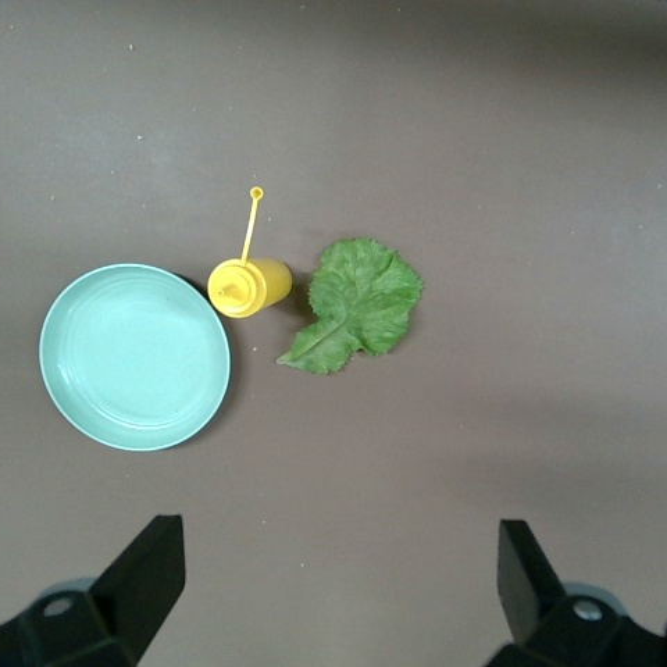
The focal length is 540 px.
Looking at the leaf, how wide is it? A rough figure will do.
105 mm
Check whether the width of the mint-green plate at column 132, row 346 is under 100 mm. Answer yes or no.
no
